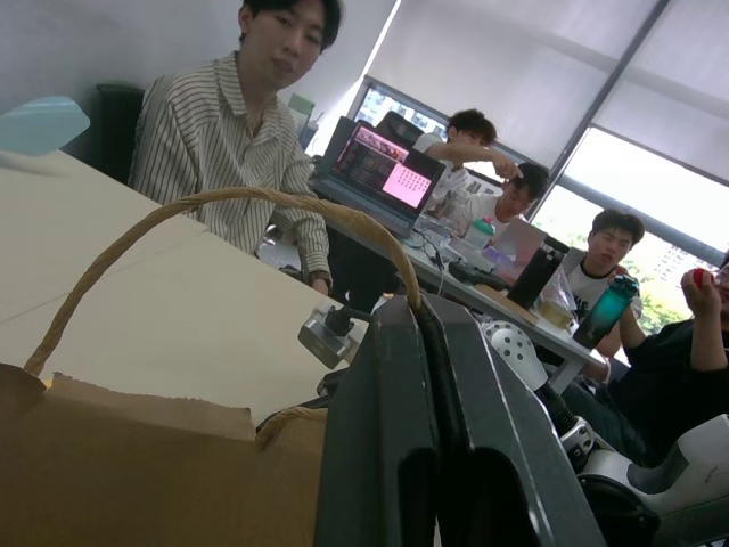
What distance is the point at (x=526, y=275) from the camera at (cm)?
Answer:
131.1 cm
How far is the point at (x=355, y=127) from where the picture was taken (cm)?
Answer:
137.6 cm
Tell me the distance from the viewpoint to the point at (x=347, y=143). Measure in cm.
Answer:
139.1 cm
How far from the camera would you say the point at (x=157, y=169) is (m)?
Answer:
0.903 m
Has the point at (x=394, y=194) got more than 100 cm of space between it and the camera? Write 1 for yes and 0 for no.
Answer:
1
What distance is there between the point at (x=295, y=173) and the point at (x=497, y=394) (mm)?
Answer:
1065 mm
